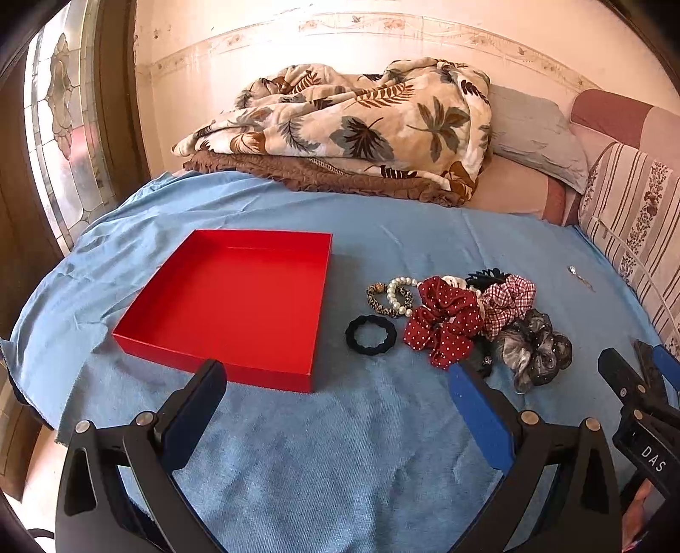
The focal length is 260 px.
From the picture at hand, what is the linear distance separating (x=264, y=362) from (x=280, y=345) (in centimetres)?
2.6

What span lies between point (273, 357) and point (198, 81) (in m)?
1.165

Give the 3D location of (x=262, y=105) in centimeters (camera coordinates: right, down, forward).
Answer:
(-24.8, -58.5, 67.6)

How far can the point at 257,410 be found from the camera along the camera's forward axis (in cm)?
20.7

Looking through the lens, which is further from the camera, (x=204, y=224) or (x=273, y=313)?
(x=204, y=224)

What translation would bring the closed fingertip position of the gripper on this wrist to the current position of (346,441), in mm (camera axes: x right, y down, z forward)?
(7, 94, 59)

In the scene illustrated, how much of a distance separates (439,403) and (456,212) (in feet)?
1.530

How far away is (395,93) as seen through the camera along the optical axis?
500 millimetres

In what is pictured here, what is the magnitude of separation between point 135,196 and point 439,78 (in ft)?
3.107

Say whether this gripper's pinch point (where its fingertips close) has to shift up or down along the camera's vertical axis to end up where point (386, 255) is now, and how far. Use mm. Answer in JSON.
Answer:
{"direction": "up", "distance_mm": 82}

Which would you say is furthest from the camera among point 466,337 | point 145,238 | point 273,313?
point 145,238

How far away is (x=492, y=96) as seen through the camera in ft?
1.605

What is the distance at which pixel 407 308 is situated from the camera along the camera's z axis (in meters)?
0.307

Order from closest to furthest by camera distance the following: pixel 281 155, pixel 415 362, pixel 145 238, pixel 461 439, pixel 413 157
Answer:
pixel 461 439 < pixel 415 362 < pixel 145 238 < pixel 413 157 < pixel 281 155

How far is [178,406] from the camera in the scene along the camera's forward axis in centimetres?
6.9

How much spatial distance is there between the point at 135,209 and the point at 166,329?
51.3 centimetres

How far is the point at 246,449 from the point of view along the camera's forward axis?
0.176 m

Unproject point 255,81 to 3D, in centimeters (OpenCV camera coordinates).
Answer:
(-29.2, -71.6, 67.8)

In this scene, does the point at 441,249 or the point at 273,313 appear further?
the point at 441,249

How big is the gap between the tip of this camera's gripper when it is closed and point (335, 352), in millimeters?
138

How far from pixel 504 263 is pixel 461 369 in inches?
15.57

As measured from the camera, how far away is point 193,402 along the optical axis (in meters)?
0.075

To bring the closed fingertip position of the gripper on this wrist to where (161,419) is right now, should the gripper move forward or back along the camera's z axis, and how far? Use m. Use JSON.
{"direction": "back", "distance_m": 0.069}

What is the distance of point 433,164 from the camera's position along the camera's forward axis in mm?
547

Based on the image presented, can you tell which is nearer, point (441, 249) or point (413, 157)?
point (441, 249)

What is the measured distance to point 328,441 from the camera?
0.189 metres

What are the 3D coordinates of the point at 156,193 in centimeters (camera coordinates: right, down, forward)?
(-50.2, -25.3, 56.0)
